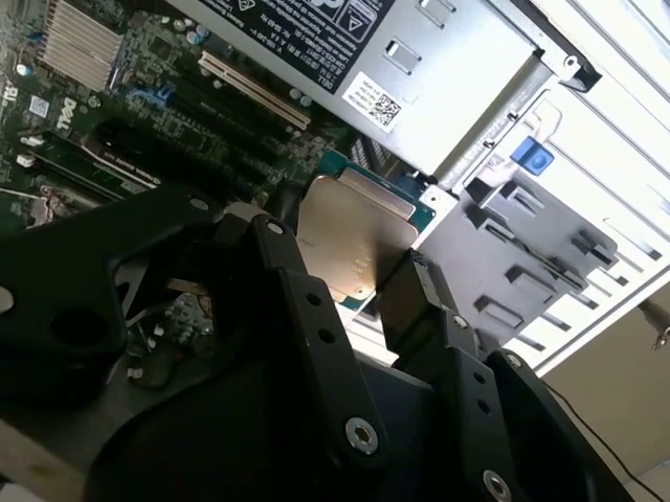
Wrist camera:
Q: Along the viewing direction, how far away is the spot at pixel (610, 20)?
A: 12.4 in
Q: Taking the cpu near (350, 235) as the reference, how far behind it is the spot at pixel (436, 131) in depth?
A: 1.5 in
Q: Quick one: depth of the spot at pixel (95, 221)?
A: 3.2 in
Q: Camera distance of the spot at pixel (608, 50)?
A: 12.8 in
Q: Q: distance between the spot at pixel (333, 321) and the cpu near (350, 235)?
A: 2.4 in
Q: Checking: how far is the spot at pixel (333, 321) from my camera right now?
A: 3.3 in
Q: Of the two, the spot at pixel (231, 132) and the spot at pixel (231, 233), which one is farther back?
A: the spot at pixel (231, 132)
